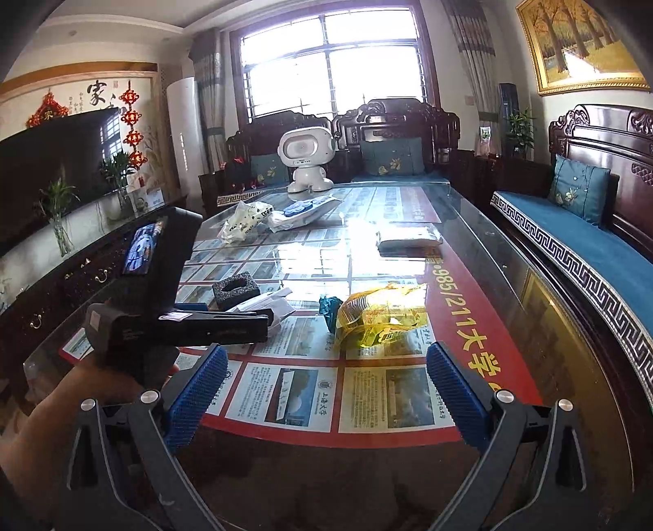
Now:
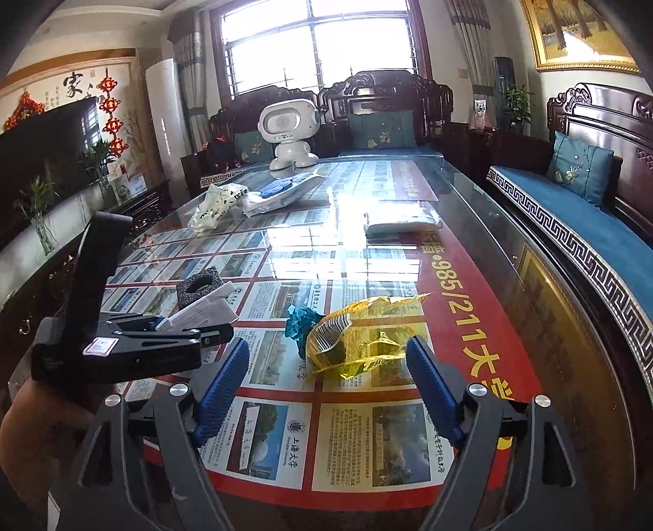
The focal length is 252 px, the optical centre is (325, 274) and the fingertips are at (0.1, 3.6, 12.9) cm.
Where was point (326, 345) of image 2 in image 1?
[352, 318]
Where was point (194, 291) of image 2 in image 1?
[230, 290]
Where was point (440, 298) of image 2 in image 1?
[439, 295]
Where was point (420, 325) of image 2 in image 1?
[422, 314]
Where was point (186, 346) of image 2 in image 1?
[254, 319]
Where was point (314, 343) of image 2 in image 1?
[343, 314]
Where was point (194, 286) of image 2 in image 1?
[229, 286]
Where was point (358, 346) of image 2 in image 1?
[374, 324]
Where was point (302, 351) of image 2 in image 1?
[332, 324]
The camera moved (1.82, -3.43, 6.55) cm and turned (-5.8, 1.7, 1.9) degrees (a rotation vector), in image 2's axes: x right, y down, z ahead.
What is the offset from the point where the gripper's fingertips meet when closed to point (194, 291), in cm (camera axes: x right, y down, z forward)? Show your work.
Match in image 1: (230, 290)
Lens distortion: too large to triangulate
Depth ≈ 31.3 cm
Right of the camera ≈ -18.0 cm
Down from the camera ≈ 2.3 cm
From the fingertips = (right, down, depth) − fingertips = (-18.0, 2.3, 31.3) − (0.1, 3.6, 12.9) = (-18.1, -1.3, 18.4) cm
Would the fingertips close on that exact spot? no
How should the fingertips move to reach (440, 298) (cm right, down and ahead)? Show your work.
Match in image 1: (439, 295)
Lens distortion: small
With the camera's turn undone = (439, 295) rotated by (5.8, -1.7, -1.9) degrees = (430, 266)
Parallax in y = 266 − 298 = -32 px
Pixels from centre = 266 − 274 = -8 px
Depth = (focal length × move down − pixels from centre × move ahead) / parallax = (252 × (-3.43) − (-8) × 6.55) / (-32) = (-864.36 − (-52.4)) / (-32) = -811.96 / (-32) = 25.4 cm
Right of the camera ≈ 12.7 cm
Down from the camera ≈ 2.6 cm
From the fingertips = (right, down, depth) − fingertips = (12.7, 2.6, 25.4) − (0.1, 3.6, 12.9) = (12.6, -1.0, 12.5) cm
Would the fingertips close on that exact spot? no
